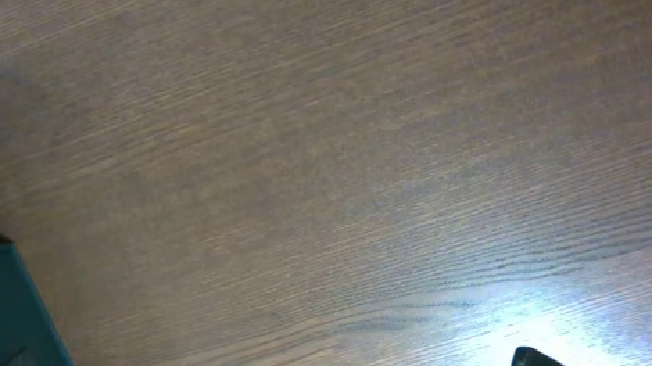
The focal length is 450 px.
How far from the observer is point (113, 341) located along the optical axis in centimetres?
30.8

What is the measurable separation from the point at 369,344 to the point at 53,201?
24.9 cm

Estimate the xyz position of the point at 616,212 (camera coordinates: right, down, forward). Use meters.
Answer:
(0.197, 0.021, 0.327)

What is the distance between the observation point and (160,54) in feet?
1.01

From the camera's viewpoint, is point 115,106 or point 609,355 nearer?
point 115,106

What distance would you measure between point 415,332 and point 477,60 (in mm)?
192

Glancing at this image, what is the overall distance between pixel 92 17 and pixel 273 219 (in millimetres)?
190

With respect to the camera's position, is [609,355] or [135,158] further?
[609,355]

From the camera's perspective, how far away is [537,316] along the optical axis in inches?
12.79

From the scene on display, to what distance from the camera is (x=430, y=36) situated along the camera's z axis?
1.041 feet

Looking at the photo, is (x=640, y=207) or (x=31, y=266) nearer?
(x=31, y=266)

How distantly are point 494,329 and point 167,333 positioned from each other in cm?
23.2

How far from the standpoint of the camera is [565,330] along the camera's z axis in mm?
326

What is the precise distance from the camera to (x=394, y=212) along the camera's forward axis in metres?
0.32

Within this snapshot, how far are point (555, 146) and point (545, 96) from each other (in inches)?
1.35

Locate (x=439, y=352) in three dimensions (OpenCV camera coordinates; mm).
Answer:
(79, 120, 322)

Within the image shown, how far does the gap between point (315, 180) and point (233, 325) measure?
11.8 cm

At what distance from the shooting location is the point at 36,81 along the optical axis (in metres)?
0.30

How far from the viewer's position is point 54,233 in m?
0.30

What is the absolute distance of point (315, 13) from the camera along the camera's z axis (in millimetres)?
312

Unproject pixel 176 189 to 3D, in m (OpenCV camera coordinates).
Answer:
(-0.105, 0.004, 0.309)
